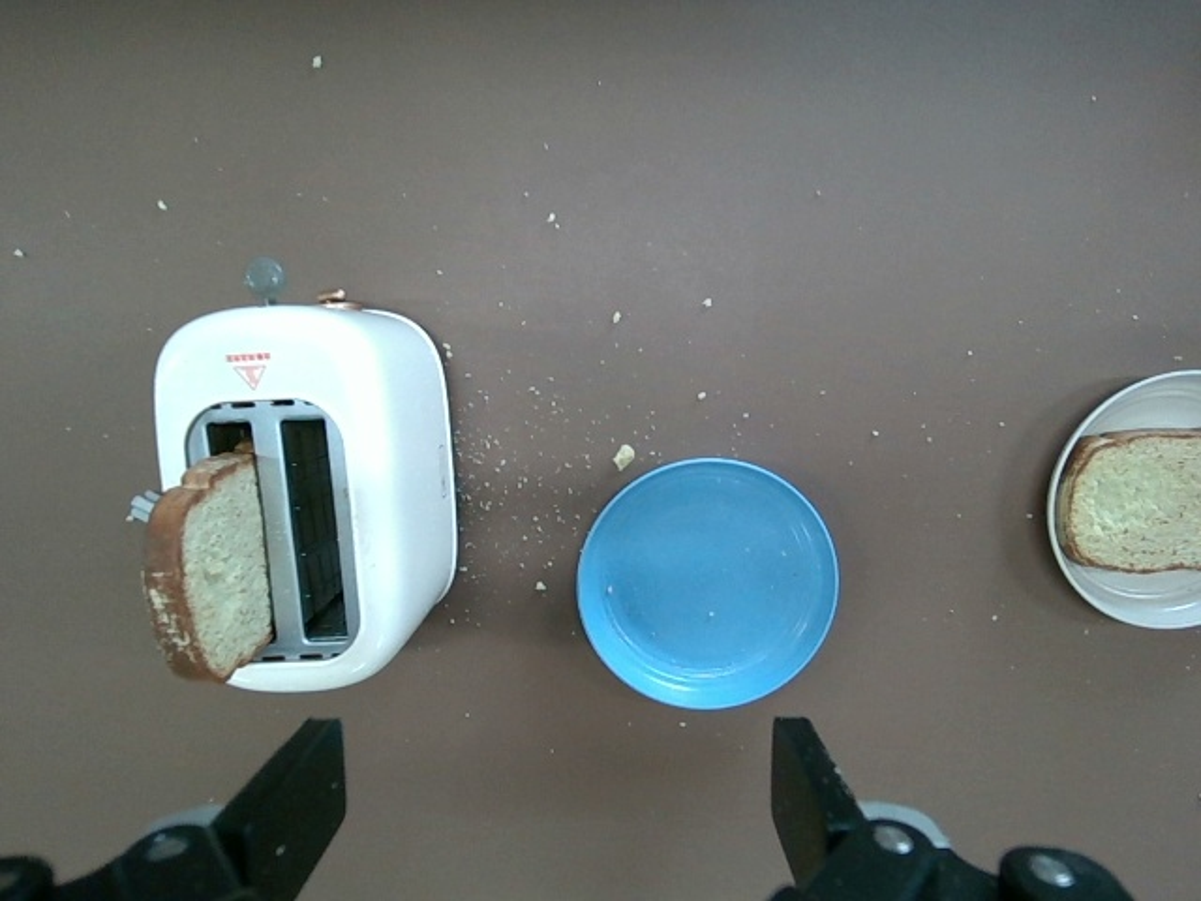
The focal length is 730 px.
If the toast slice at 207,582 were slid to the toaster, which way would it move in the image, down or up?
[a] up [b] down
-> [a] up
the move from the toaster at 331,383 to the blue plate at 706,580 in camera left/right, up/down, forward/back?
[a] 226 millimetres to the right, then 136 millimetres up, then 178 millimetres forward [b] 226 millimetres to the right, then 136 millimetres down, then 178 millimetres forward [c] 226 millimetres to the left, then 136 millimetres down, then 178 millimetres forward [d] 226 millimetres to the left, then 136 millimetres up, then 178 millimetres forward
-> [b] 226 millimetres to the right, then 136 millimetres down, then 178 millimetres forward
Does sliding the blue plate at 706,580 across to the toast slice bring it closer to the camera or take it farther from the camera?
[a] farther [b] closer
-> [b] closer
For the blue plate at 706,580 to end up at the toast slice, does it shift right or left?
[a] left [b] right
-> [a] left
Is the blue plate at 706,580 less broad than 370 millimetres?
[a] Yes [b] No
-> [a] Yes
